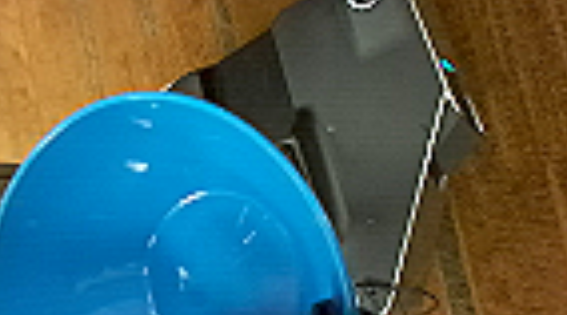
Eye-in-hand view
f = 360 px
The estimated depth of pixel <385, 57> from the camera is 52 centimeters.
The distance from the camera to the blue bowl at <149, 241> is 20 centimeters.
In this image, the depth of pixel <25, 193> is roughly 15 centimeters.
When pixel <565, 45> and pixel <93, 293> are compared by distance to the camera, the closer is pixel <93, 293>.
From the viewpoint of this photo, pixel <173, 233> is 20 centimeters away.
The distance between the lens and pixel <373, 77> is 53 centimeters.
